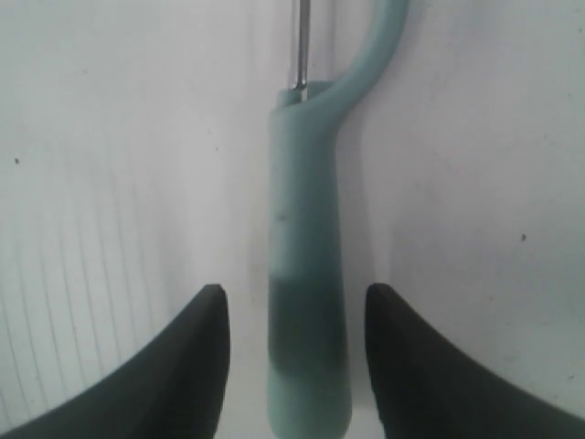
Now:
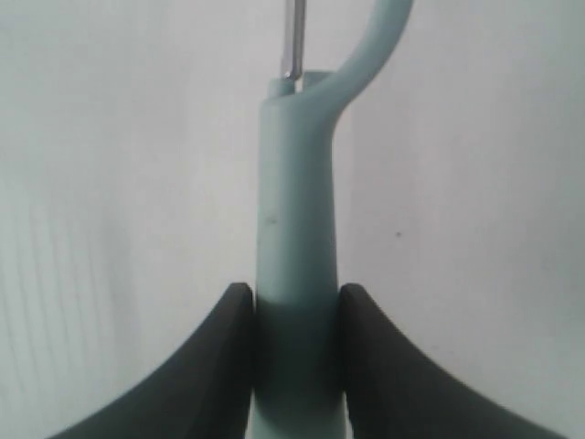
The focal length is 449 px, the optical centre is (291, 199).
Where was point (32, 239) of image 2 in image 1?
[77, 246]
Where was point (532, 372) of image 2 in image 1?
out of view
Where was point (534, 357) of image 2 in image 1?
out of view
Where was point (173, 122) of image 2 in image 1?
[239, 97]
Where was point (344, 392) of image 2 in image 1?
on the gripper
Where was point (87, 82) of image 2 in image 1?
[130, 51]
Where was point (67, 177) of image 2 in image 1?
[113, 172]
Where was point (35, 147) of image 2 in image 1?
[73, 136]
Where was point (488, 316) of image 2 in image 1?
out of view
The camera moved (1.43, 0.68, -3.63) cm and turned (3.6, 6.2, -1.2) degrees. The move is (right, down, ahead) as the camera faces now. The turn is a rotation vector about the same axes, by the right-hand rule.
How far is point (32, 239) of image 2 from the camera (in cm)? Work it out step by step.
In image 1: (77, 246)
Lens distortion: small
Without the rotation = (77, 246) rotated by (-3.6, -6.2, 1.2) degrees = (10, 273)
Shift in y = 273 - 239 = 34 px
Pixels from centre = 273 - 199 = 74 px
Depth = (focal length * move down - pixels from centre * move ahead) / shift = (449 * 0.68 - 74 * (-3.63)) / 34 = (305.32 - (-268.62)) / 34 = 573.94 / 34 = 16.9 cm
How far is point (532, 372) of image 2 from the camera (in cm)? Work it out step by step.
In image 1: out of view, so can't triangulate
Depth ~ 18.3 cm
